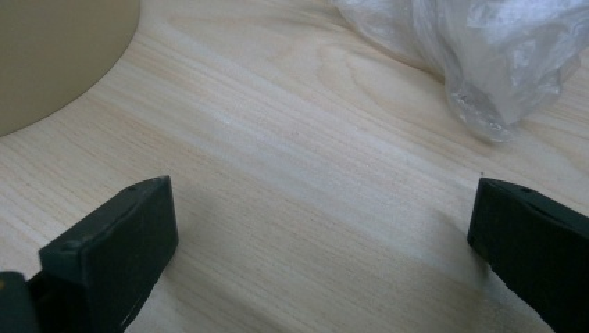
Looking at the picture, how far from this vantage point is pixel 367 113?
0.122 meters

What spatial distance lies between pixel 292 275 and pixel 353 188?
0.120 feet

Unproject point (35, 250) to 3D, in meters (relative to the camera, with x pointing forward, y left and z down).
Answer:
(0.098, 0.084, 0.028)

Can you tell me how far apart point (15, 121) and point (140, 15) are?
7.5 centimetres

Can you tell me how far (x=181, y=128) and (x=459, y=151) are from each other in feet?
0.353

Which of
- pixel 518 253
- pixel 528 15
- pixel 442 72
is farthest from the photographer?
pixel 442 72

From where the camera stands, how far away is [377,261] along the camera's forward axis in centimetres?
9.6

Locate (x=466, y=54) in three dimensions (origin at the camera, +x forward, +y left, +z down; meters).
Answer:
(0.106, -0.061, -0.039)

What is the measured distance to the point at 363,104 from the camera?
124mm

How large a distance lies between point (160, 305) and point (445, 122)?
120 mm

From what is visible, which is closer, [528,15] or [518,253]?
[518,253]

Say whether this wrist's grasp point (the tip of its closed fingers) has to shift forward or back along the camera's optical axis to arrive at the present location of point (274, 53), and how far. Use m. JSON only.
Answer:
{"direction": "forward", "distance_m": 0.025}

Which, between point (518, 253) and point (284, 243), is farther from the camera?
point (284, 243)

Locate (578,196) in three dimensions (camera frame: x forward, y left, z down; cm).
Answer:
(10.5, -10.0, 1.1)

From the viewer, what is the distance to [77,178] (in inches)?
4.31

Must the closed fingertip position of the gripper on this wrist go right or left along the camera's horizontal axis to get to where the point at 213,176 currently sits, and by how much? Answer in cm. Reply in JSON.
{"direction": "left", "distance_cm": 3.8}

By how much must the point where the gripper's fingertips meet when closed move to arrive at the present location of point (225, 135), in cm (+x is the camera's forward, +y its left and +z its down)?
(0.5, 3.5, -1.9)

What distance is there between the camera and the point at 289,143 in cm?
11.6

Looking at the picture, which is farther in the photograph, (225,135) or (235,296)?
(225,135)

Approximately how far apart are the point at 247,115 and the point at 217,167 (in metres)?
0.025

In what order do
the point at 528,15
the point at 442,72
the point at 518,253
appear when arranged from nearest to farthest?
the point at 518,253, the point at 528,15, the point at 442,72

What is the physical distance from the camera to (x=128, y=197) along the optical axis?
2.73 inches

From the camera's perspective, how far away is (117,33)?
13.2cm

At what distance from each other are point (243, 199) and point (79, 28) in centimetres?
9.1

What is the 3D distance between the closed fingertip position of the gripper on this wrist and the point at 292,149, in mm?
16

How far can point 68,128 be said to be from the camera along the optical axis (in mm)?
119

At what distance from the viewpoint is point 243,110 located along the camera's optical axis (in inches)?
4.84
